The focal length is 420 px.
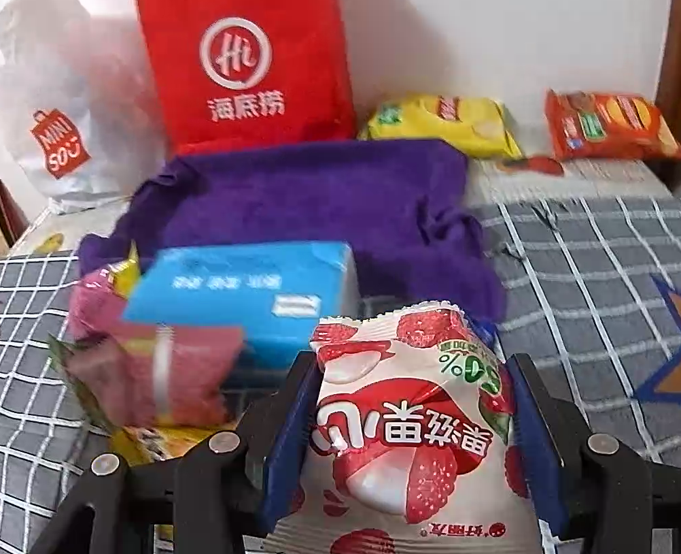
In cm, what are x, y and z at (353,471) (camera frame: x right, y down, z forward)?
(0.1, 4.2, 8.5)

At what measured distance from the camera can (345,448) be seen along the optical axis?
8.8 cm

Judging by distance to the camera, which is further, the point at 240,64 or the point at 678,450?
the point at 240,64

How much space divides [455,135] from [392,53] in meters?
0.155

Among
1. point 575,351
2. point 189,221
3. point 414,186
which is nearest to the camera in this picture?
point 575,351

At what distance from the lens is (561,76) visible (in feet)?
1.570

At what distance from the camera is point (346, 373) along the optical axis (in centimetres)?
10.3

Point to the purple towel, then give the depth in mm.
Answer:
[304, 194], 442 mm

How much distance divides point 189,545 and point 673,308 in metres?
0.346

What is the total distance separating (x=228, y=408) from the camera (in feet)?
0.864

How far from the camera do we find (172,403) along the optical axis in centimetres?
20.6

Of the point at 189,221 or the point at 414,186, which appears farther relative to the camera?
the point at 189,221

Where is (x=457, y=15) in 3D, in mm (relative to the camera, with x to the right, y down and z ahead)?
(138, -337, 449)

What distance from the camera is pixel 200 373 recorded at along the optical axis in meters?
0.216

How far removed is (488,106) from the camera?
0.483 metres

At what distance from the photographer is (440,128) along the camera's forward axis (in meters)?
0.458

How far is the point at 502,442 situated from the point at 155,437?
0.173 metres
